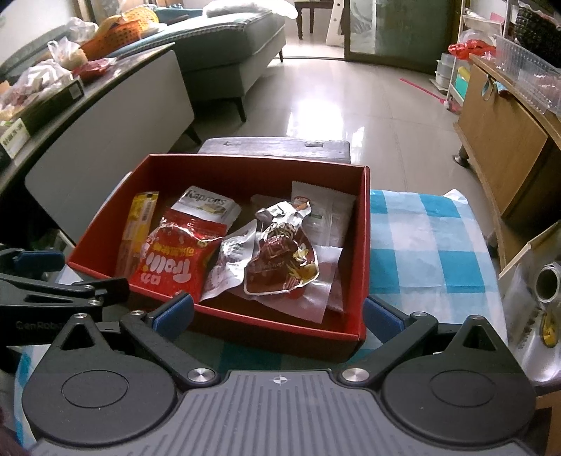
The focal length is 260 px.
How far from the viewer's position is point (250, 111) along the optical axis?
3.342 feet

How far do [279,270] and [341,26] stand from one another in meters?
2.21

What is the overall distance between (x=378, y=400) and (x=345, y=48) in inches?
73.79

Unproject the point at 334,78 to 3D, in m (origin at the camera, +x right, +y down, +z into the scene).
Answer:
(0.296, -0.866, 1.218)

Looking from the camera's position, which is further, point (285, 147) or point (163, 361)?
point (285, 147)

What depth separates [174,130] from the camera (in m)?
0.71

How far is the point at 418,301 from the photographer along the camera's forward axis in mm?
228

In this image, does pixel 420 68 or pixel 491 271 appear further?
pixel 420 68

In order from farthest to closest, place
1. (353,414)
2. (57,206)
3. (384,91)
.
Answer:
(384,91)
(57,206)
(353,414)

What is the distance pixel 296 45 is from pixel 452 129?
1594 millimetres

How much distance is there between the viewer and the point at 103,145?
0.45m

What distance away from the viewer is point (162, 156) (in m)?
0.30

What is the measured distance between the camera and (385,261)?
0.855 feet

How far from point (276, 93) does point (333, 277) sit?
1159 mm

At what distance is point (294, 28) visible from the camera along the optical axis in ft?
6.49

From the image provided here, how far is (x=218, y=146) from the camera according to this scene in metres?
0.46

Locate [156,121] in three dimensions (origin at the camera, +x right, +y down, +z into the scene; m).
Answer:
(-0.345, -0.322, 0.620)

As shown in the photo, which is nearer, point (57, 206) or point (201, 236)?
point (201, 236)

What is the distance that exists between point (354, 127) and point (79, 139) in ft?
2.87

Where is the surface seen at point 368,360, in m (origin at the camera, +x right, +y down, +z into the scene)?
(0.024, 0.033, 0.062)

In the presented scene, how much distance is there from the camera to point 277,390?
0.05 meters

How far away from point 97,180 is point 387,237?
1.848 ft

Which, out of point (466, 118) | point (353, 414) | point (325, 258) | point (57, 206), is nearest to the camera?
point (353, 414)
